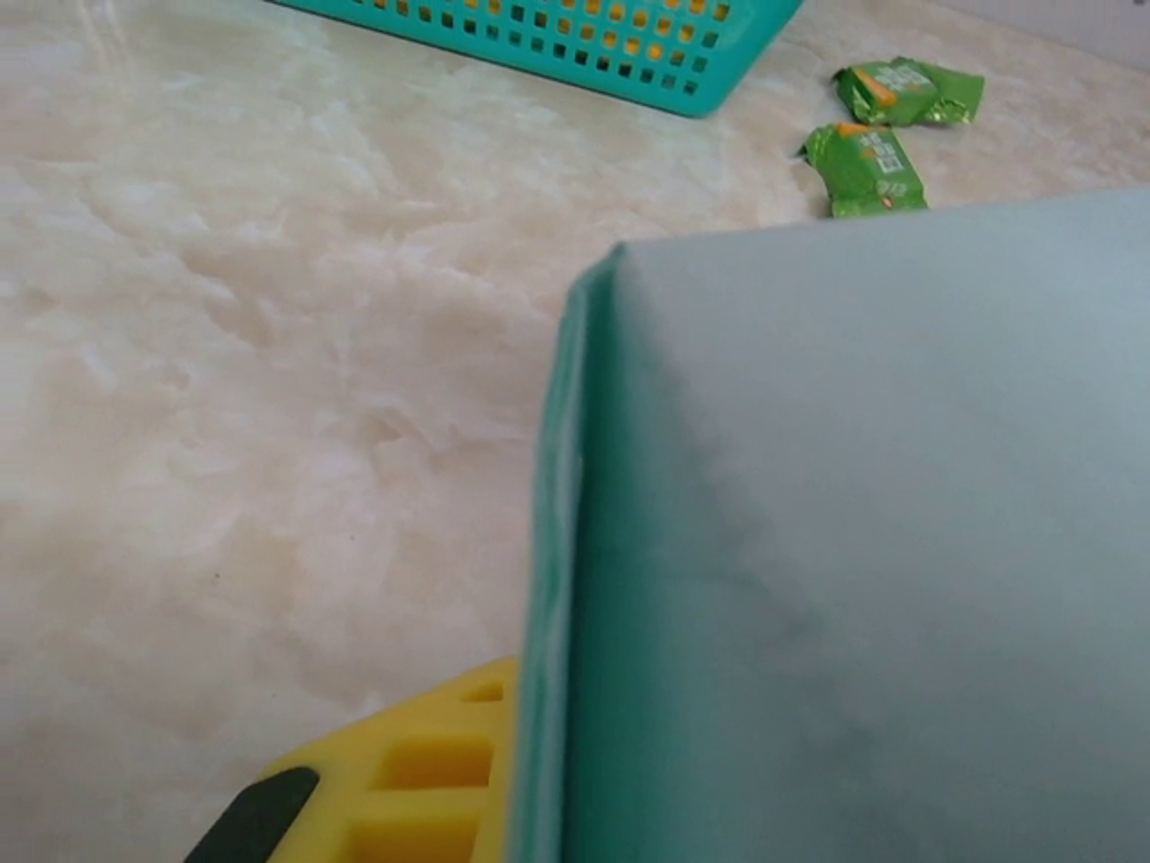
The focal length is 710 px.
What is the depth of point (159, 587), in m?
0.191
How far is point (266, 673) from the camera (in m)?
0.186
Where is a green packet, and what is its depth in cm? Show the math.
Location: (904, 90)
Edges: (838, 91), (981, 91)
Apparent size = 981 - 838 = 143 px
Actual size ≈ 7.9 cm
Distance from the camera = focal length · actual size / apparent size = 710 · 7.9 / 143 = 39.2 cm
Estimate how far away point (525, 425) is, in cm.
24.1
